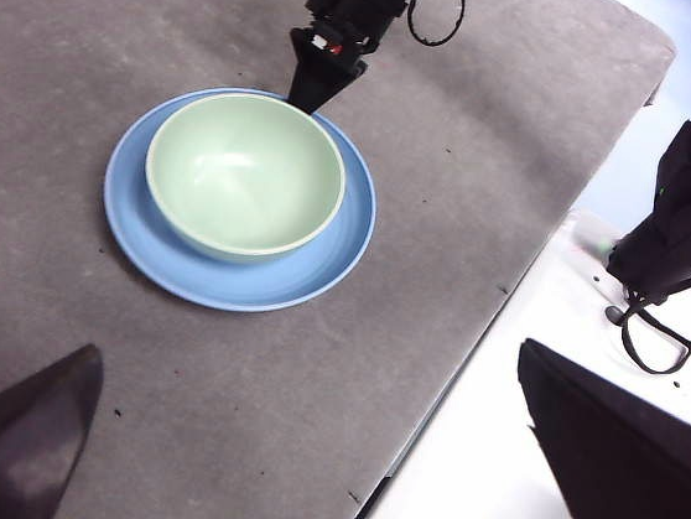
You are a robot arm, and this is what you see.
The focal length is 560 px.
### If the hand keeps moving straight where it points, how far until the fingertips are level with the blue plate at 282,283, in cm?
27.8 cm

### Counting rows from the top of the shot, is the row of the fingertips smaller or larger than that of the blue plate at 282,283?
Larger

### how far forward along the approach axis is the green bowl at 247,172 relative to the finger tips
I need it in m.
0.356 m

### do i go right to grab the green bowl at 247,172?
No

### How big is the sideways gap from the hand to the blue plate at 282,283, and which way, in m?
Left by 0.024 m

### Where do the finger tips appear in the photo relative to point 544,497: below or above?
Above

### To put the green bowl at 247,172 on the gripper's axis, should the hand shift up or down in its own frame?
Down

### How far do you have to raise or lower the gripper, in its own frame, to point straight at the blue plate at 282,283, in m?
Down by 0.121 m

